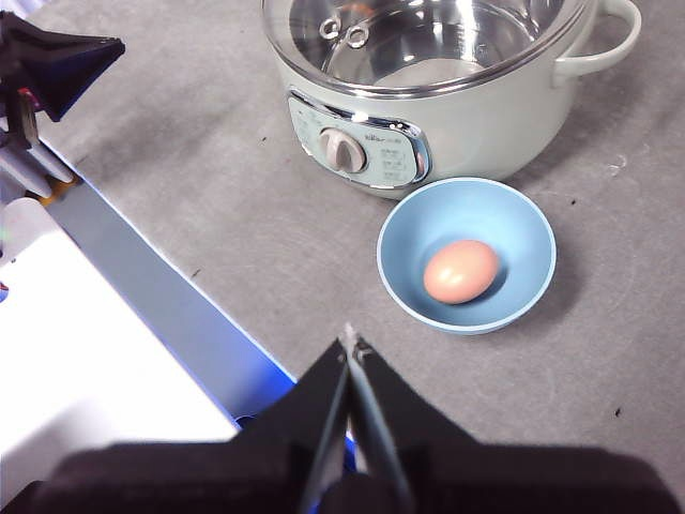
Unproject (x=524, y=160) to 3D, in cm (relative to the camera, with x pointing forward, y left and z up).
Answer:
(38.0, -13.6, 7.5)

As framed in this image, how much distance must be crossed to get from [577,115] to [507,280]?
184 mm

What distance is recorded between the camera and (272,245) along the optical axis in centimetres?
42.9

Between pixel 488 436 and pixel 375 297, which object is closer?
pixel 488 436

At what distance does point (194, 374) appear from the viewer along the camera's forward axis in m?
0.396

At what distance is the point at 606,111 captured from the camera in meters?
0.429

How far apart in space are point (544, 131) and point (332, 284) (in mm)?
203

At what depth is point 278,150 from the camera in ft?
1.580

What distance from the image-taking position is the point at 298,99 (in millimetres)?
353

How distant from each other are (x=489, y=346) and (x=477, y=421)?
5.4 centimetres

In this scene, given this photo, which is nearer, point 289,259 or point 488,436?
point 488,436

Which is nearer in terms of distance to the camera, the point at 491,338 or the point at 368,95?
the point at 368,95

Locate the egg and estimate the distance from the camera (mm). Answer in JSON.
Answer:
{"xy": [460, 271], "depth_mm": 341}

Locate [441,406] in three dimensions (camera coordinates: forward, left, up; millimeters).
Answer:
(339, -63, -106)

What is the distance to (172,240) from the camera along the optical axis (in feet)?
1.484

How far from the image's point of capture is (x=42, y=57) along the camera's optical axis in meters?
0.377

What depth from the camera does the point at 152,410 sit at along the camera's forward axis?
1.263 feet

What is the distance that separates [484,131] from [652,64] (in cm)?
23.6
